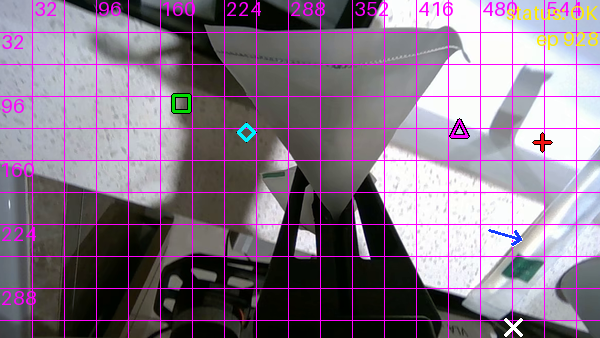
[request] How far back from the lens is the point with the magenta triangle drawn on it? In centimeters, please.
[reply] 36.9 centimetres.
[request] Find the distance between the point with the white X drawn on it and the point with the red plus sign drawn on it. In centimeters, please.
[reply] 32.1 centimetres.
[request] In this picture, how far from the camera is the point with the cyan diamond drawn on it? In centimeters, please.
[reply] 25.2 centimetres.
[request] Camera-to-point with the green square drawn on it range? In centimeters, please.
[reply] 23.9 centimetres.
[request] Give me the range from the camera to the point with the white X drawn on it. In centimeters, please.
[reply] 53.9 centimetres.
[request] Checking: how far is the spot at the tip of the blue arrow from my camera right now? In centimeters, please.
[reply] 30.9 centimetres.
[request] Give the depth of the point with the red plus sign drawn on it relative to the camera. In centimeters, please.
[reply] 41.0 centimetres.
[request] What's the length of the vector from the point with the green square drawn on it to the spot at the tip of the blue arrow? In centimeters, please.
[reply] 31.8 centimetres.
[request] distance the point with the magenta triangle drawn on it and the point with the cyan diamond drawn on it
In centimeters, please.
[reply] 24.6 centimetres.
